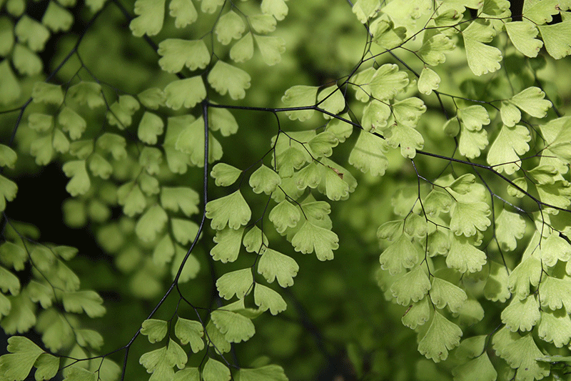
* **proximity winner the surface at 299,64 vs the light green leaflet located at 480,49:** light green leaflet located at 480,49
* **the light green leaflet located at 480,49 to the surface at 508,221 straight line (cm):** 5
* **point-to-point distance the surface at 21,17–the surface at 78,156 (cm):** 6
* **the surface at 508,221 camera distance (cm):** 16
* **the surface at 78,156 depth estimate (cm):** 18
* **lens-to-surface at 21,17 distance (cm):** 19
